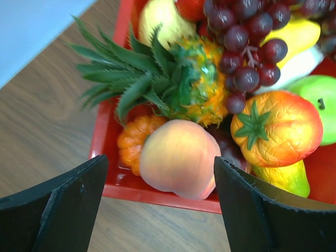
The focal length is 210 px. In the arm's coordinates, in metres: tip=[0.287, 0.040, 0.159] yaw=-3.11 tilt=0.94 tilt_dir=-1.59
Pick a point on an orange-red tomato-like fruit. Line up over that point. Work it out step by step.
Orange-red tomato-like fruit: at (278, 128)
Going straight down, the gripper lands at: (159, 159)
Offset right in the image ~ 0.100 m
Offset up in the image ~ 0.026 m
Image right, in the arm's axes = (cos(yaw), sin(yaw)) = (cos(-3.11), sin(-3.11)) = (-1.000, -0.032)
Image up, in the arm's axes = (-sin(yaw), cos(yaw)) = (0.032, -1.000)
Move = offset right * image right + offset up * image up = 0.100 * (-1.000, -0.032) + 0.026 * (0.032, -1.000) = (-0.099, -0.029) m
Goal = tip + move = (0.287, 0.040) + (-0.099, -0.029) = (0.188, 0.011) m
Length of the move = sqrt((-0.099)**2 + (-0.029)**2) = 0.103 m
Already lined up (within 0.02 m)? 0.103 >= 0.02, so no
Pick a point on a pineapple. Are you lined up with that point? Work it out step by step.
Pineapple: at (197, 89)
Going straight down, the gripper lands at: (159, 159)
Offset right in the image ~ 0.035 m
Offset up in the image ~ 0.063 m
Image right, in the arm's axes = (cos(yaw), sin(yaw)) = (cos(-3.11), sin(-3.11)) = (-1.000, -0.032)
Image up, in the arm's axes = (-sin(yaw), cos(yaw)) = (0.032, -1.000)
Move = offset right * image right + offset up * image up = 0.035 * (-1.000, -0.032) + 0.063 * (0.032, -1.000) = (-0.033, -0.064) m
Goal = tip + move = (0.287, 0.040) + (-0.033, -0.064) = (0.254, -0.024) m
Length of the move = sqrt((-0.033)**2 + (-0.064)**2) = 0.072 m
Lined up (within 0.02 m)? 0.072 >= 0.02, so no
